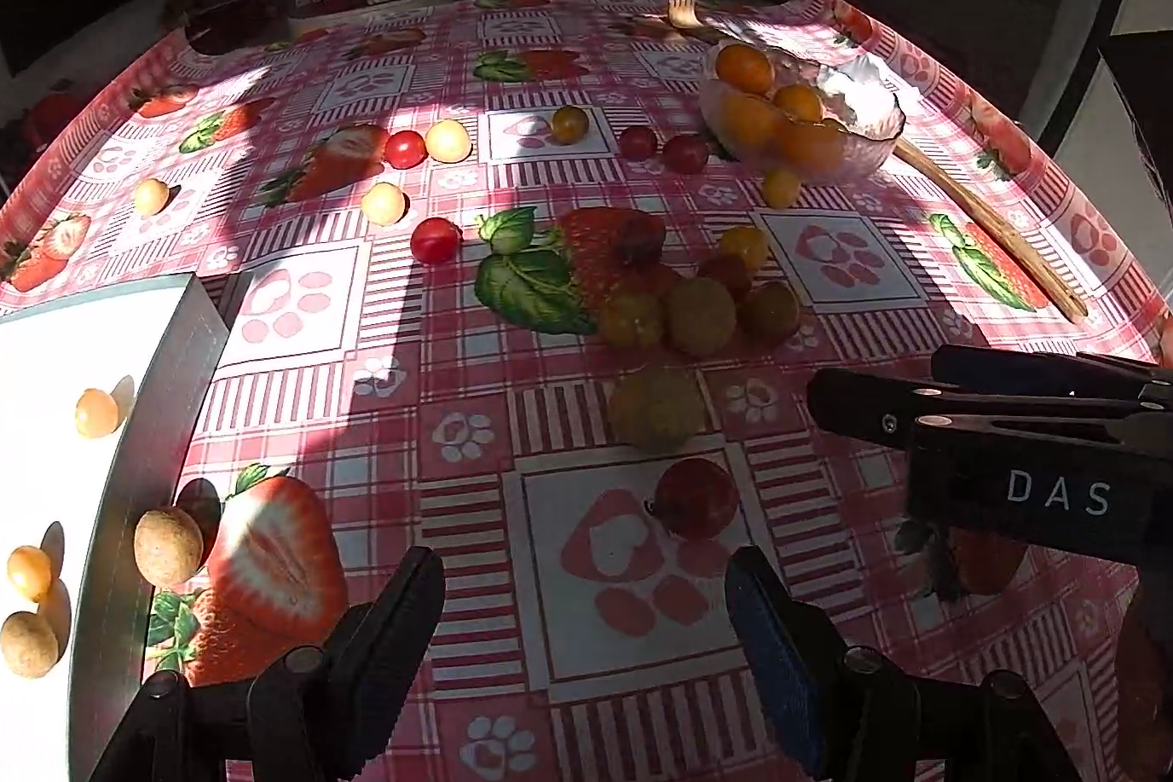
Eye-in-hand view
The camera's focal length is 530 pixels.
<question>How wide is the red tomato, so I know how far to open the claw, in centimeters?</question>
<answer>approx. 2.3 cm</answer>
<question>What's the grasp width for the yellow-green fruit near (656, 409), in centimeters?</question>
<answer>approx. 2.9 cm</answer>
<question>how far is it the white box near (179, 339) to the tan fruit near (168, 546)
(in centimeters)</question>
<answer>approx. 7.6 cm</answer>
